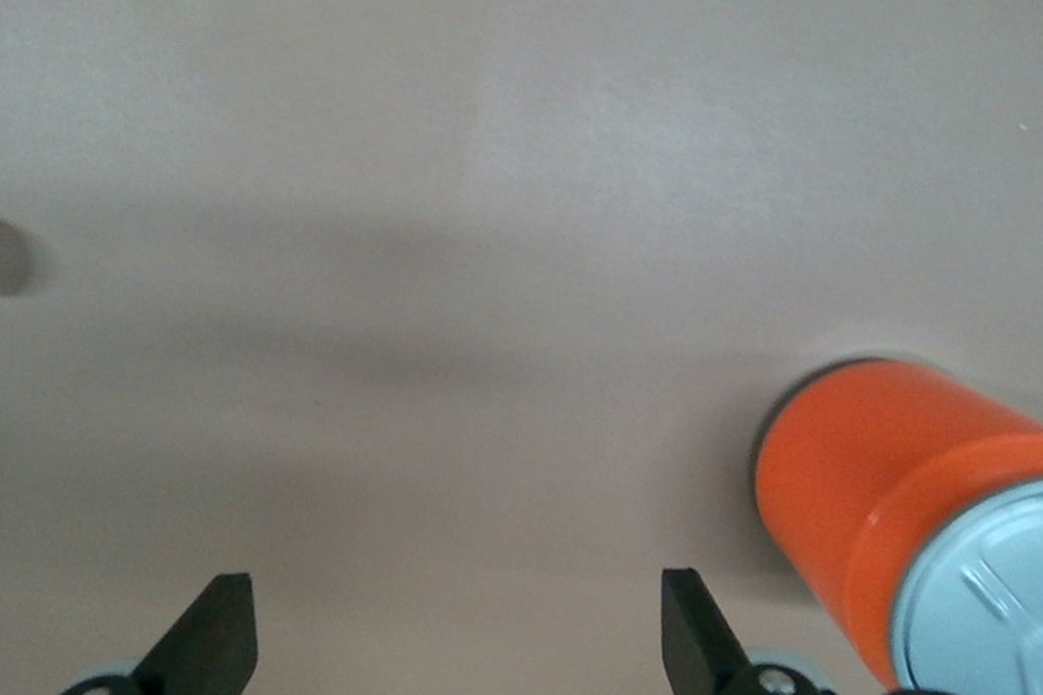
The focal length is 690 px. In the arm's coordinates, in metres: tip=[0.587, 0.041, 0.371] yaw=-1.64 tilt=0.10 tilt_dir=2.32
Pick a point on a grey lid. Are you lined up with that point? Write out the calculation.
Grey lid: at (983, 611)
Spot straight below the gripper: (518, 314)
Error right in the image: about 0.240 m
Error up in the image: about -0.118 m
Image right, in the arm's axes = (cos(yaw), sin(yaw)) = (cos(-1.64), sin(-1.64)) = (-0.069, -0.998)
Image up, in the arm's axes = (-sin(yaw), cos(yaw)) = (0.998, -0.069)
Move = error right * image right + error up * image up = 0.240 * (-0.069, -0.998) + (-0.118) * (0.998, -0.069) = (-0.134, -0.231) m
New position = tip + move = (0.587, 0.041) + (-0.134, -0.231) = (0.453, -0.190) m
Length of the move = sqrt((-0.134)^2 + (-0.231)^2) = 0.267 m
Lined up (within 0.02 m)? 0.267 >= 0.02, so no
